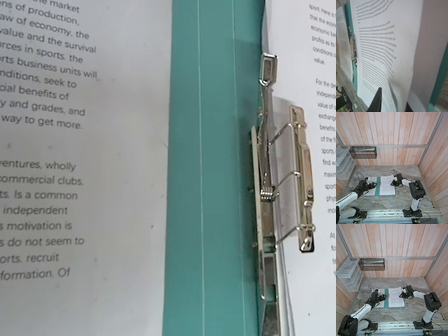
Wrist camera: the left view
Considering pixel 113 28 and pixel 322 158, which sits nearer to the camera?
pixel 113 28

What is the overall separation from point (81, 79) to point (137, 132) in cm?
3.1

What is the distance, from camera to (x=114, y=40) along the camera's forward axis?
0.208 m

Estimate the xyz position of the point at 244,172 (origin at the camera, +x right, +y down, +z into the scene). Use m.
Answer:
(0.040, 0.002, 0.219)

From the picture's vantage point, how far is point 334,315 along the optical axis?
214 millimetres

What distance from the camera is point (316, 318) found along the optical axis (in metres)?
0.210

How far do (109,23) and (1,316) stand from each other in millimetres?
119

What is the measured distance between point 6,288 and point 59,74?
8.0 cm

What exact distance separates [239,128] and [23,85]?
0.097 m

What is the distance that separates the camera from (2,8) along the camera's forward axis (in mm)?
196

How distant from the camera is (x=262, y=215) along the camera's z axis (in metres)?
0.207

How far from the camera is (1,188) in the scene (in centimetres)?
18.4

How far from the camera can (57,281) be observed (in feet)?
0.601

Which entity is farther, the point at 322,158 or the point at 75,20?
the point at 322,158

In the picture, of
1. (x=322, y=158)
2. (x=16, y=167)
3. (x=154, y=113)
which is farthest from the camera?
(x=322, y=158)

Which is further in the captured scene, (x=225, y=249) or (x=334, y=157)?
(x=334, y=157)

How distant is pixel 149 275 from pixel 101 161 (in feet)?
0.162

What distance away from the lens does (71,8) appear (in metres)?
0.205

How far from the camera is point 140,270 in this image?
193mm

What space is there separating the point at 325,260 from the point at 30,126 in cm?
15.1

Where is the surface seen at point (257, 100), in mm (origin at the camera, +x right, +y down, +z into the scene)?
(49, -34, 228)

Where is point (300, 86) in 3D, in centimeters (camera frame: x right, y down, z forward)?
(7.6, -4.4, 23.4)

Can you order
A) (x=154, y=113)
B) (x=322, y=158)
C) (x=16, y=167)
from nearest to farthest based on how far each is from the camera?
1. (x=16, y=167)
2. (x=154, y=113)
3. (x=322, y=158)
